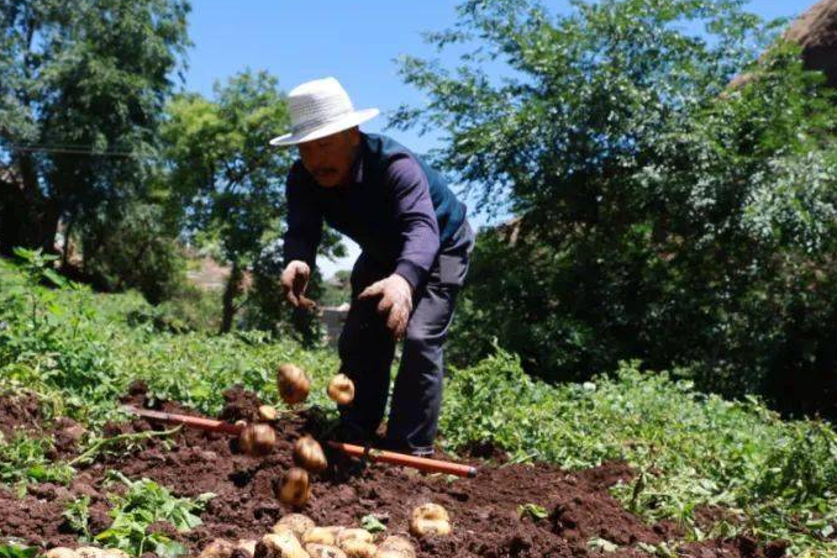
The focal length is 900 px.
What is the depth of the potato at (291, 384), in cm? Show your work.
Endpoints: (292, 364), (292, 406)
Real size ~ 22.1 cm
Size in the image = 406 - 364 = 42 px
Distance from the camera = focal length * real size / size in the image = 900 * 22.1 / 42 = 473.6 cm
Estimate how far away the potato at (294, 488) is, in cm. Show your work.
Endpoints: (294, 466), (294, 510)
Real size ~ 19.4 cm
Size in the image = 510 - 466 = 44 px
Distance from the camera = focal length * real size / size in the image = 900 * 19.4 / 44 = 396.8 cm
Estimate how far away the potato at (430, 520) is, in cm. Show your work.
Endpoints: (409, 520), (450, 520)
Real size ~ 17.2 cm
Size in the image = 450 - 409 = 41 px
Distance from the camera = focal length * real size / size in the image = 900 * 17.2 / 41 = 377.6 cm
